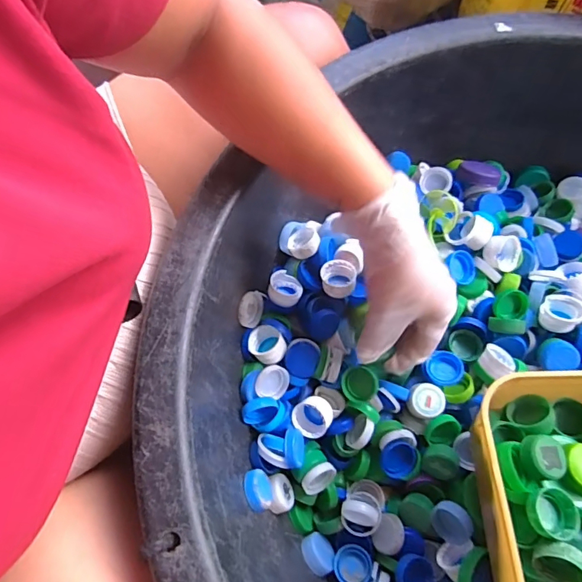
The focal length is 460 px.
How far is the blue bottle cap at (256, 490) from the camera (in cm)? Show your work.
Edges: (253, 469), (262, 511)
Actual size: about 3.5 cm
Apparent size = sqrt((262 - 253)^2 + (511 - 469)^2) = 43 px
Depth = focal length * actual size / apparent size = 460 * 3.5 / 43 = 37.4 cm
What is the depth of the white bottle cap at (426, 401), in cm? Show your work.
Edges: (406, 403), (446, 403)
Actual size: about 3.6 cm
Apparent size = 446 - 406 = 40 px
Depth = focal length * actual size / apparent size = 460 * 3.6 / 40 = 41.4 cm
